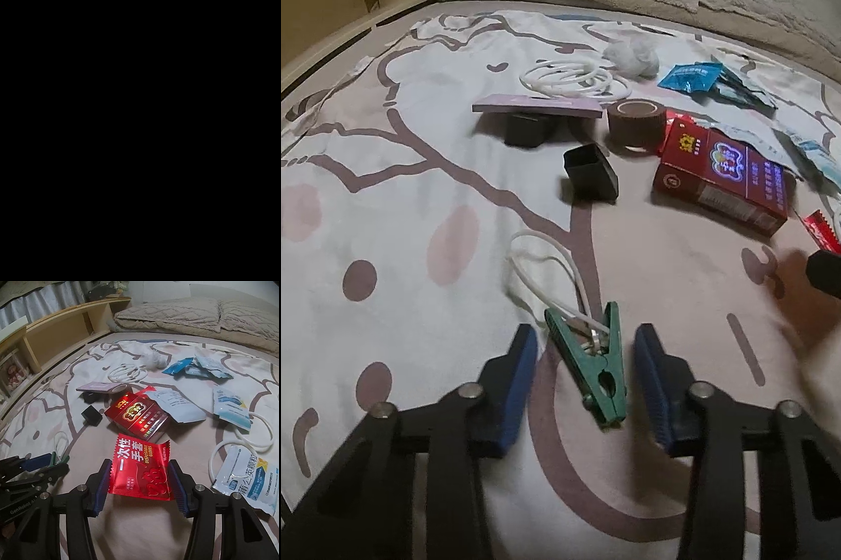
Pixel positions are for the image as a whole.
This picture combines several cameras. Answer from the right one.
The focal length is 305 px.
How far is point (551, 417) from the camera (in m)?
0.105
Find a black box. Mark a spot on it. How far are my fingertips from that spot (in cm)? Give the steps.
Where the fingertips would meet: at (582, 336), depth: about 13.1 cm
Black box: at (591, 170), depth: about 16.2 cm
Forward = object depth - fingertip depth = 16.2 - 13.1 = 3.1 cm
Right of the fingertips: about 0.5 cm
Down from the fingertips: about -8.2 cm
Total distance = sqrt(forward^2 + right^2 + down^2) = sqrt(3.1^2 + 0.5^2 + (-8.2)^2) = 8.8 cm
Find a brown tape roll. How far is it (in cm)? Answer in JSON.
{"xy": [635, 123], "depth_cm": 18.9}
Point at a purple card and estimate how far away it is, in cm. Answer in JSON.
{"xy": [536, 106], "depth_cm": 19.1}
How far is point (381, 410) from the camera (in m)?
0.065
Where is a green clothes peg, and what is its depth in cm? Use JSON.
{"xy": [594, 365], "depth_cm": 10.9}
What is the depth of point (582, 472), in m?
0.093
